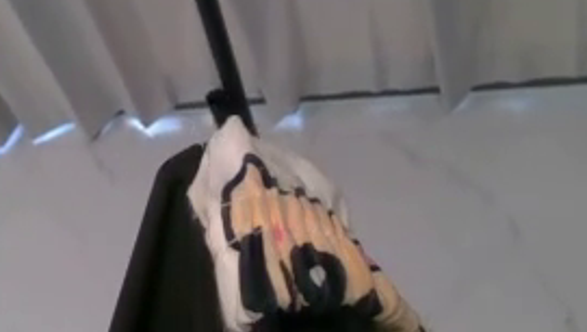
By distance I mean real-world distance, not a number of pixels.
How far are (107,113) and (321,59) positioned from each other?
2.071 feet

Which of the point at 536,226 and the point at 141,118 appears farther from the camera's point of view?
the point at 141,118

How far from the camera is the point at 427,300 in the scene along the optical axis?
1.42 metres

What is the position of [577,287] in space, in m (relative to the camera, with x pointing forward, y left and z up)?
(1.387, -0.502, -0.223)

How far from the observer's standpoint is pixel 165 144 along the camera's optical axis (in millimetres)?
1867

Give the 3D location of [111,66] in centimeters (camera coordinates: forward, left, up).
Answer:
(180.9, 48.0, 26.3)

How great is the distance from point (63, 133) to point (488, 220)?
3.882 ft

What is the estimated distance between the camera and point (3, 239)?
1.76 meters

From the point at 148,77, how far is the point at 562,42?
3.231ft

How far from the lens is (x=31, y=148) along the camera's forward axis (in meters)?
1.99

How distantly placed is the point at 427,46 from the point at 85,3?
0.81m

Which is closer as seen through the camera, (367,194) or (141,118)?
(367,194)

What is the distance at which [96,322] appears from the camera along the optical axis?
1501 mm

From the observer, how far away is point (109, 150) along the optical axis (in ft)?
6.26

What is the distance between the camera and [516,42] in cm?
168.9

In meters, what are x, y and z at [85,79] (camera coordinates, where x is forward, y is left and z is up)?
(1.864, 0.569, 0.237)

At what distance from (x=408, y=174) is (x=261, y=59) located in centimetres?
44.7

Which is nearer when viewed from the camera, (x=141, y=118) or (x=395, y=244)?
(x=395, y=244)

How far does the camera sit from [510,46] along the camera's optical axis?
1696 millimetres

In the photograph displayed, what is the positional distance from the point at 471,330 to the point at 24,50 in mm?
1279

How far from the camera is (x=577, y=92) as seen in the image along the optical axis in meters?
1.72
